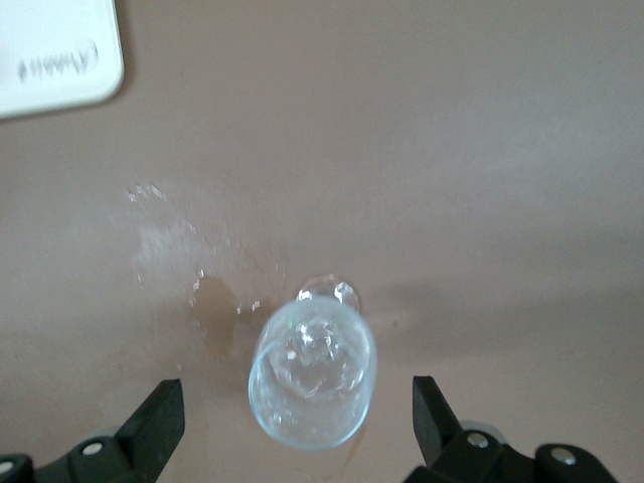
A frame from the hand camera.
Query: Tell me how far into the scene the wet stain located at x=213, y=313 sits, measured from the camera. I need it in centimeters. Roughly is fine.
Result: Close to 40 centimeters.
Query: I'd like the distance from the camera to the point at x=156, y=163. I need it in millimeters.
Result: It's 403 millimeters away.
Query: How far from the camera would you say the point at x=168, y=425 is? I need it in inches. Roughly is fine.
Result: About 5 inches.
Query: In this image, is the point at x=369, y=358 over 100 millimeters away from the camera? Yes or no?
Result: Yes
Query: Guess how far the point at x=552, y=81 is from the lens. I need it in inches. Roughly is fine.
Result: Roughly 15 inches from the viewpoint.
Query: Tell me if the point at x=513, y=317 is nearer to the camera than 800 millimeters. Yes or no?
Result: Yes
